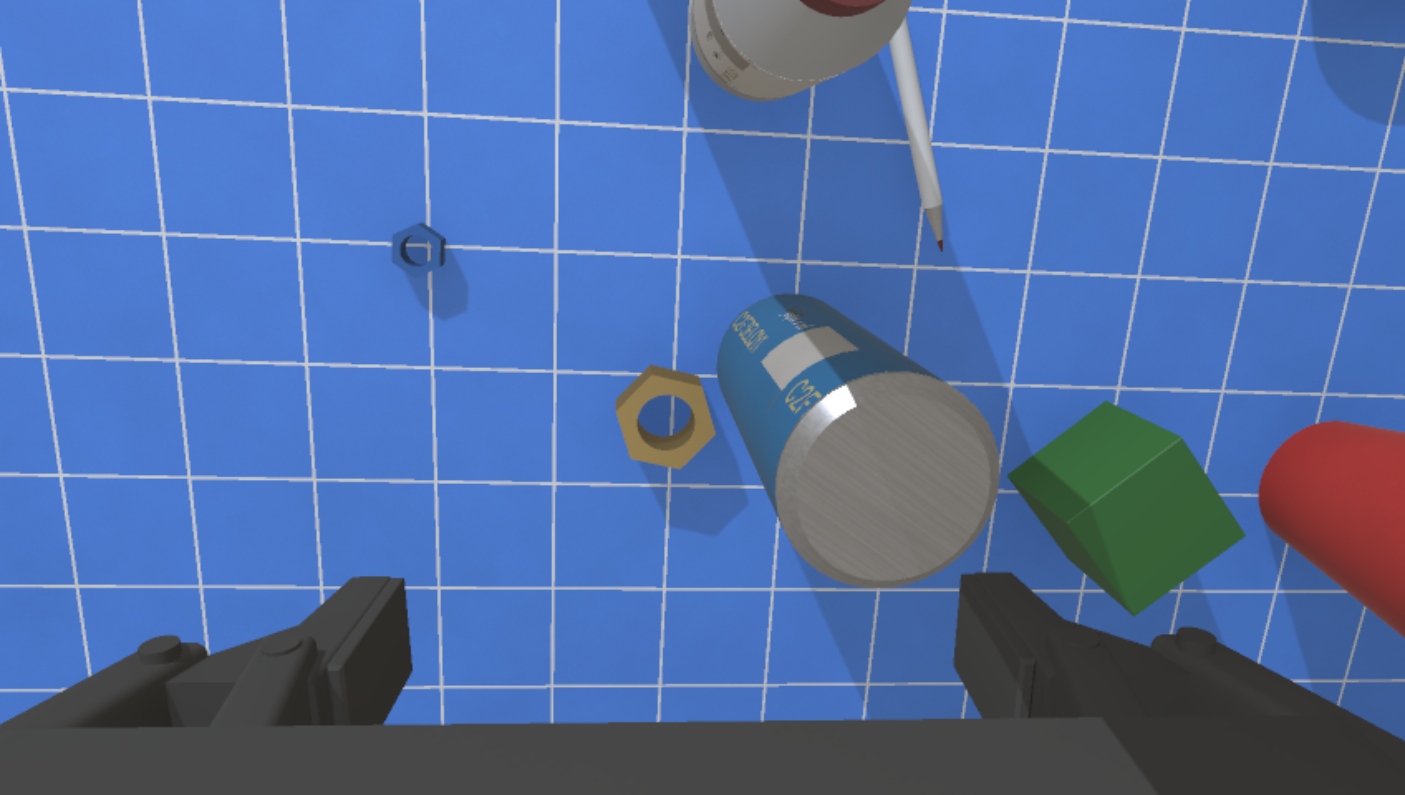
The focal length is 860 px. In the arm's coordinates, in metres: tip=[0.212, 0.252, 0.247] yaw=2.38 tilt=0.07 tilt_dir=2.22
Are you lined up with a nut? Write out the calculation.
Nut: pixel (665, 444)
Where the gripper would land: (648, 361)
Offset right in the image ≈ 0.006 m
Offset up in the image ≈ -0.029 m
Image right, in the arm's axes = (cos(yaw), sin(yaw)) = (cos(2.38), sin(2.38)) = (-0.724, 0.690)
Image up, in the arm's axes = (-sin(yaw), cos(yaw)) = (-0.690, -0.724)
Move = offset right × image right + offset up × image up = 0.006 × (-0.724, 0.690) + (-0.029) × (-0.690, -0.724) = (0.016, 0.025) m
New position = tip + move = (0.212, 0.252) + (0.016, 0.025) = (0.228, 0.277) m
Length of the move = √(0.016² + 0.025²) = 0.030 m
Lined up (within 0.02 m)? 0.030 ≥ 0.02, so no
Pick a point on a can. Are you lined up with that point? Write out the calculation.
Can: pixel (855, 444)
Where the gripper would land: (648, 361)
Offset right in the image ≈ 0.042 m
Offset up in the image ≈ 0.011 m (as if seen from straight overhead; perspective puts the point's pixel below the landing spot)
Image right, in the arm's axes = (cos(yaw), sin(yaw)) = (cos(2.38), sin(2.38)) = (-0.724, 0.690)
Image up, in the arm's axes = (-sin(yaw), cos(yaw)) = (-0.690, -0.724)
Move = offset right × image right + offset up × image up = 0.042 × (-0.724, 0.690) + 0.011 × (-0.690, -0.724) = (-0.038, 0.021) m
New position = tip + move = (0.212, 0.252) + (-0.038, 0.021) = (0.174, 0.273) m
Length of the move = √((-0.038)² + 0.021²) = 0.043 m
Lined up (within 0.02 m)? 0.043 ≥ 0.02, so no
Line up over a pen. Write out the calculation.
Pen: pixel (917, 128)
Where the gripper would land: (648, 361)
Offset right in the image ≈ 0.094 m
Offset up in the image ≈ 0.084 m
Image right, in the arm's axes = (cos(yaw), sin(yaw)) = (cos(2.38), sin(2.38)) = (-0.724, 0.690)
Image up, in the arm's axes = (-sin(yaw), cos(yaw)) = (-0.690, -0.724)
Move = offset right × image right + offset up × image up = 0.094 × (-0.724, 0.690) + 0.084 × (-0.690, -0.724) = (-0.126, 0.004) m
New position = tip + move = (0.212, 0.252) + (-0.126, 0.004) = (0.086, 0.256) m
Length of the move = √((-0.126)² + 0.004²) = 0.126 m
Already lined up (within 0.02 m)? 0.126 ≥ 0.02, so no
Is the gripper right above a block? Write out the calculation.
Block: pixel (1127, 505)
Where the gripper would land: (648, 361)
Offset right in the image ≈ 0.165 m
Offset up in the image ≈ -0.042 m
Image right, in the arm's axes = (cos(yaw), sin(yaw)) = (cos(2.38), sin(2.38)) = (-0.724, 0.690)
Image up, in the arm's axes = (-sin(yaw), cos(yaw)) = (-0.690, -0.724)
Move = offset right × image right + offset up × image up = 0.165 × (-0.724, 0.690) + (-0.042) × (-0.690, -0.724) = (-0.090, 0.144) m
New position = tip + move = (0.212, 0.252) + (-0.090, 0.144) = (0.122, 0.396) m
Length of the move = √((-0.090)² + 0.144²) = 0.170 m
Lined up (within 0.02 m)? 0.170 ≥ 0.02, so no
